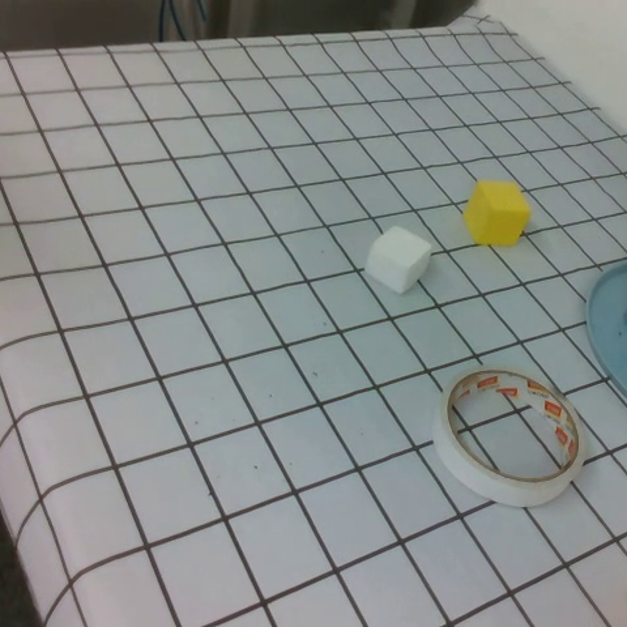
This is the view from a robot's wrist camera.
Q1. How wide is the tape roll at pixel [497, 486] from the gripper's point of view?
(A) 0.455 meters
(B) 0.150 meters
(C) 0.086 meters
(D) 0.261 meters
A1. (C)

